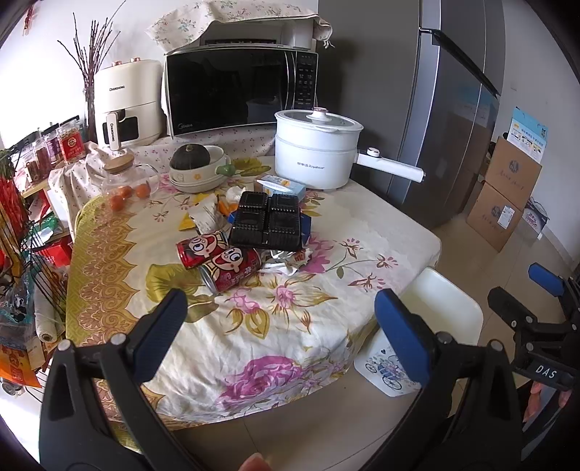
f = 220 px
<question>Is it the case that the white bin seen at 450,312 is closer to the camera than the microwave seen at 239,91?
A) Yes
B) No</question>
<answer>A</answer>
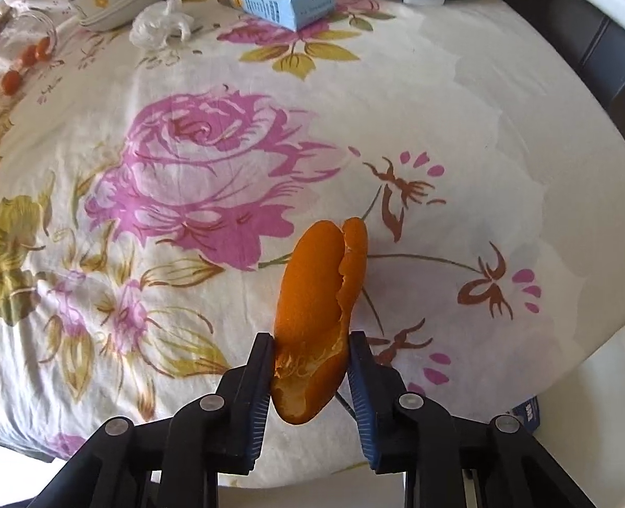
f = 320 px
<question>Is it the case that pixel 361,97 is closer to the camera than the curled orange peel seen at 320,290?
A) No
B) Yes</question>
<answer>A</answer>
